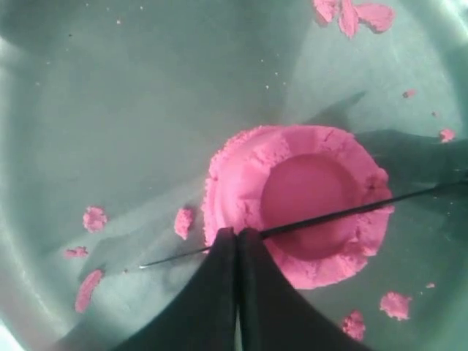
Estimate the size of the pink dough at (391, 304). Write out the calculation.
Real span ~ 1.4 cm
Edges: (380, 300), (408, 310)
Apparent span = sqrt((408 - 380)**2 + (310 - 300)**2) = 30 px
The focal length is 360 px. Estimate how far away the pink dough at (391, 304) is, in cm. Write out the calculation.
Distance from the camera = focal length * real span / apparent span = 360 * 1.4 / 30 = 16.8 cm
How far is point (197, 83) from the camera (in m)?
0.167
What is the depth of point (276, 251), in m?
0.129
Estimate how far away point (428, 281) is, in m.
0.176
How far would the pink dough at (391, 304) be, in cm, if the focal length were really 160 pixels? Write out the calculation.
Distance from the camera = focal length * real span / apparent span = 160 * 1.4 / 30 = 7.5 cm
